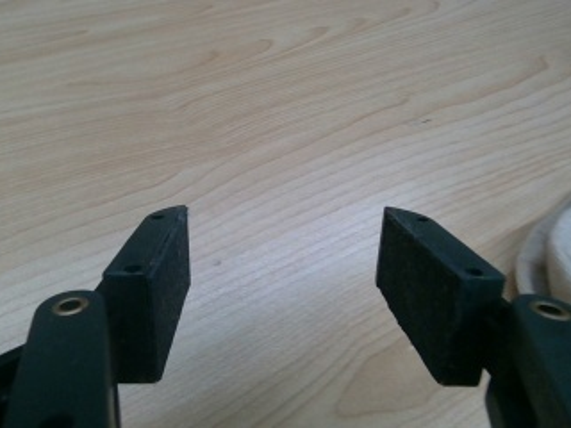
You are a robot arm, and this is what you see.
<question>Can you see whether point (31, 188) or point (107, 122) is farther from the camera?</question>
<answer>point (107, 122)</answer>
<question>Tell me if point (345, 186) is nearer to the camera than 0.08 meters. (yes/no)</question>
<answer>no</answer>
<question>What's the camera depth reading for point (52, 147)?</question>
<answer>0.192 meters</answer>
<question>Give me the depth of point (400, 280).</question>
<answer>0.096 meters</answer>
<question>Camera-to-point (191, 97) range?</question>
<answer>0.230 meters</answer>
<question>Please report the distance between the lens and point (90, 255).</question>
<answer>0.160 meters</answer>
<question>Checking: how far is point (31, 188) from point (345, 186)?</question>
<answer>0.156 meters</answer>
